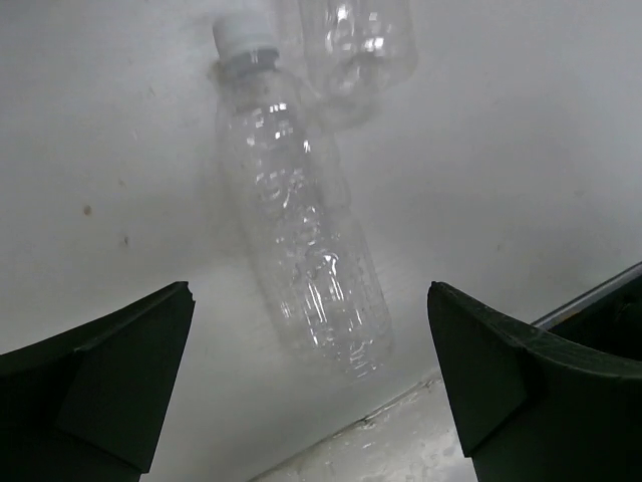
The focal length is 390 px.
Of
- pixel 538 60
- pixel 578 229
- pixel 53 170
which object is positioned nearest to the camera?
pixel 53 170

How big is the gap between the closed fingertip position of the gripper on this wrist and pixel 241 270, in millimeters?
108

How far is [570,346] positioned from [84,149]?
0.794 ft

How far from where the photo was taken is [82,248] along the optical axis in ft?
0.730

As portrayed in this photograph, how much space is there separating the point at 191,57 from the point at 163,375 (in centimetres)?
18.4

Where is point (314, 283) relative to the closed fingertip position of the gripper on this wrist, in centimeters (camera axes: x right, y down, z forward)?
(0.0, 0.8, 11.1)

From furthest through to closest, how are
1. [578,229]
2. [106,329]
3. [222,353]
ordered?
[578,229] > [222,353] > [106,329]

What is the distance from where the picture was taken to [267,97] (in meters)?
0.240

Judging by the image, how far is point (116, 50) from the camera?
21.6 cm

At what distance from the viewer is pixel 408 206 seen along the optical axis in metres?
0.274

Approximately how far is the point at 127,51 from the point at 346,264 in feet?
0.592

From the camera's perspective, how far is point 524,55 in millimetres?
286

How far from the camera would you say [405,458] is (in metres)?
0.287

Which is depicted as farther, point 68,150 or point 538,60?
point 538,60

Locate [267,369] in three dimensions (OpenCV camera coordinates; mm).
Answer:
(-37, 81, 258)

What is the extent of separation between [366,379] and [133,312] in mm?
203

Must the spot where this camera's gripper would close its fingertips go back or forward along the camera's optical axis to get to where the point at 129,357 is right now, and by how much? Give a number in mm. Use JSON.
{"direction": "back", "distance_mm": 47}

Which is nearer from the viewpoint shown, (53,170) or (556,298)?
(53,170)

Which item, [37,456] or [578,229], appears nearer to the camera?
[37,456]

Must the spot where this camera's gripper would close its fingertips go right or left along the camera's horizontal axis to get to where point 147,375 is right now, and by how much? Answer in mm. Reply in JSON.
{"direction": "left", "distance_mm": 45}

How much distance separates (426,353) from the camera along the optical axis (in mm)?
289

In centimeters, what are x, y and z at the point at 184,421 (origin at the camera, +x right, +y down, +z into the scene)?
(-8.9, 11.1, 24.7)

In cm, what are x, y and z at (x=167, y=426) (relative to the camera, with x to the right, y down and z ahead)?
(-9.9, 11.3, 24.5)

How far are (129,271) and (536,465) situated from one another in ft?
0.724

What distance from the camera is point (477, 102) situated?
0.280 meters

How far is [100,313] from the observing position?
229mm

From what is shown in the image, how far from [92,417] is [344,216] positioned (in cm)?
19.6
